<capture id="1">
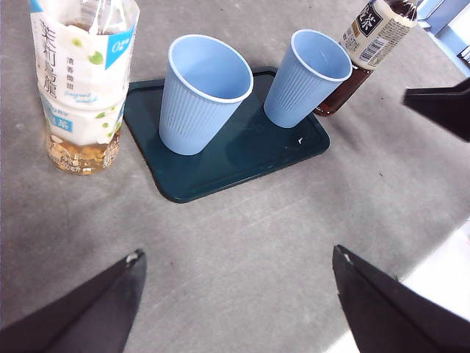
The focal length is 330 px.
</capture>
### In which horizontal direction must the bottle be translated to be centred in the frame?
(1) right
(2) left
2

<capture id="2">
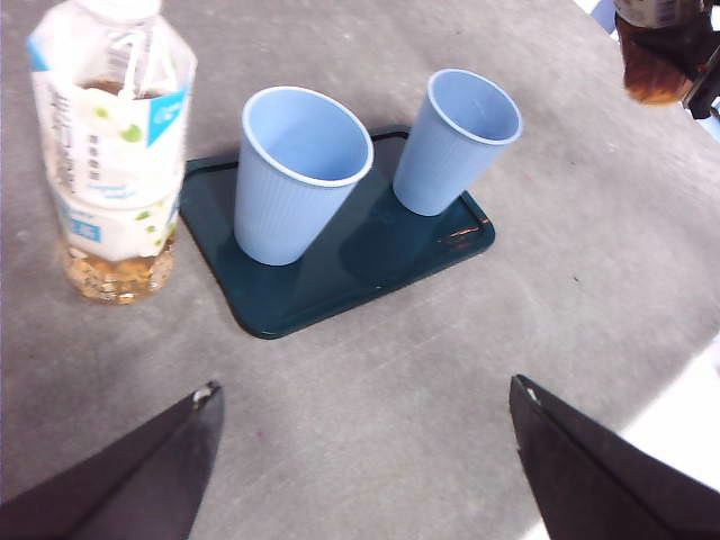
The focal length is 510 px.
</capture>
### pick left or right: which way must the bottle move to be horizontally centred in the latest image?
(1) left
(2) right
2

